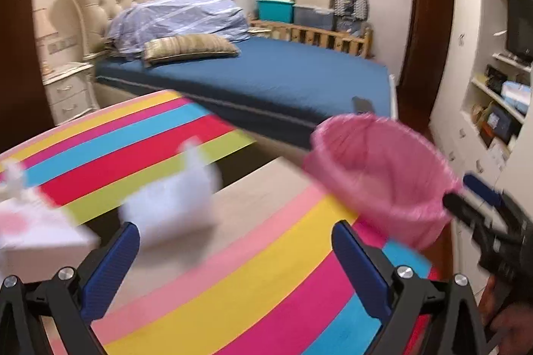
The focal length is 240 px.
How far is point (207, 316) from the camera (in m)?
0.142
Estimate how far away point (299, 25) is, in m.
2.762
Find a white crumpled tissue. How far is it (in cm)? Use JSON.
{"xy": [176, 201], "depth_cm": 19.1}
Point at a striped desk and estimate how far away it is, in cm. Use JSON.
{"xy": [236, 307], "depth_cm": 15.0}
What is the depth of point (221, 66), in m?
1.127
